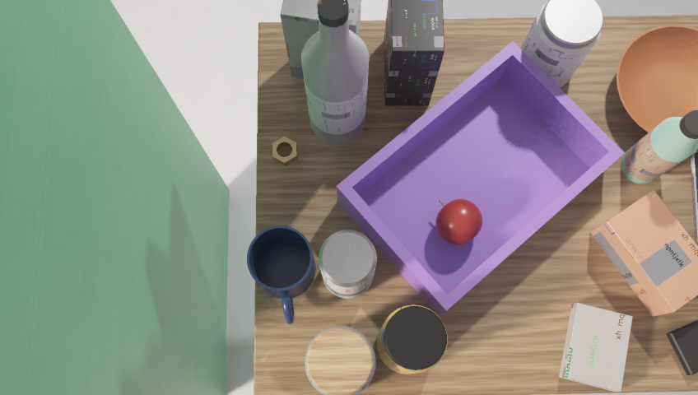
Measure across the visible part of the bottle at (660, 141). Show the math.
True size ~ 5.1 cm
Edge pixels: (652, 130), (675, 164)
Size in the image = sqrt((675 - 652)**2 + (164 - 130)**2) = 41 px
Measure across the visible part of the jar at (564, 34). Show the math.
True size ~ 7.8 cm
Edge pixels: (537, 14), (589, 52)
Size in the image = sqrt((589 - 537)**2 + (52 - 14)**2) = 64 px
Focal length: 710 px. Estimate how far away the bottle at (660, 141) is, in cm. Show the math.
Depth = focal length * true size / size in the image = 710 * 5.1 / 41 = 88.3 cm
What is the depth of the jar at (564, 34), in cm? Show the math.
Depth = focal length * true size / size in the image = 710 * 7.8 / 64 = 86.5 cm
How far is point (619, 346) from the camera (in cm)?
87.1
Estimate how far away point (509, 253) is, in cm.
85.0
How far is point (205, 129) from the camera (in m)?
1.966
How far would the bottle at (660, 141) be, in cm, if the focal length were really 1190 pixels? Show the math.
Depth = focal length * true size / size in the image = 1190 * 5.1 / 41 = 148.0 cm
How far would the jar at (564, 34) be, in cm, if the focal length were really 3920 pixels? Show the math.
Depth = focal length * true size / size in the image = 3920 * 7.8 / 64 = 477.8 cm
